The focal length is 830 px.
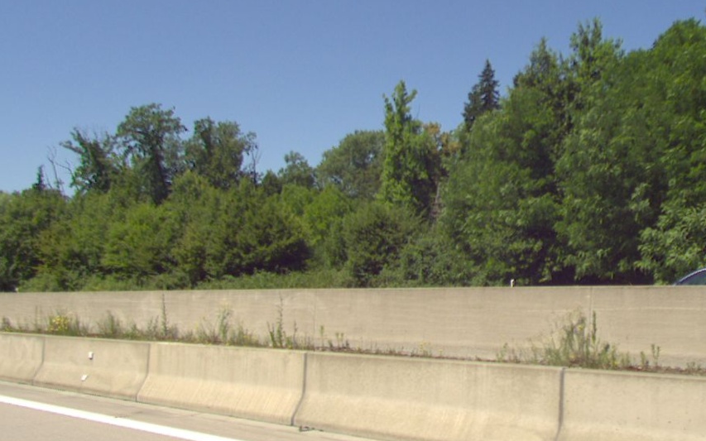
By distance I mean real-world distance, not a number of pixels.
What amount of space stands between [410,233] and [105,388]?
31.5m

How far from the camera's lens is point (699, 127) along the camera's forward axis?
99.6ft

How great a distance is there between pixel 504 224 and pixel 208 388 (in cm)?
2562

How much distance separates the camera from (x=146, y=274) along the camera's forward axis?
60.7 meters

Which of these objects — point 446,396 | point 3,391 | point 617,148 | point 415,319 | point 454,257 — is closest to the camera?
point 446,396

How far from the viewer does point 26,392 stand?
1372 cm

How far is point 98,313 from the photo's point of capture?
18162 mm

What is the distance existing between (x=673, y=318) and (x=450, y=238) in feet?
116

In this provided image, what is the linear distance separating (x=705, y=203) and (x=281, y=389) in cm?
2647

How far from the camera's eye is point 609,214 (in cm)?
3152

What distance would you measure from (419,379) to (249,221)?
153 feet

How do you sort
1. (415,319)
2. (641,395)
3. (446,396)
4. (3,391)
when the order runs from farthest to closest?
(3,391)
(415,319)
(446,396)
(641,395)

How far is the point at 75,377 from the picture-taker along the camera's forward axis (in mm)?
13569

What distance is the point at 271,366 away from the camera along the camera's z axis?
32.9ft

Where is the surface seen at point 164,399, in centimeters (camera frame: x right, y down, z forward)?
(-258, 240, 1146)

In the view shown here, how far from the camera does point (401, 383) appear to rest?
8.46 m

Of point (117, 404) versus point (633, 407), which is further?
point (117, 404)

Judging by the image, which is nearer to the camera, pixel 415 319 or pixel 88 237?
pixel 415 319

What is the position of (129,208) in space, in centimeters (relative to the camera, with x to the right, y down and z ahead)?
(-1911, -83, 7342)

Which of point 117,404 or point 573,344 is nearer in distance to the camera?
point 573,344

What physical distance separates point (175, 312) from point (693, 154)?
21.4 meters

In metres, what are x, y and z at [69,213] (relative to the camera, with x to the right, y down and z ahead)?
(-26.72, -0.54, 81.42)

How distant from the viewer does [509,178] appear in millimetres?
35325
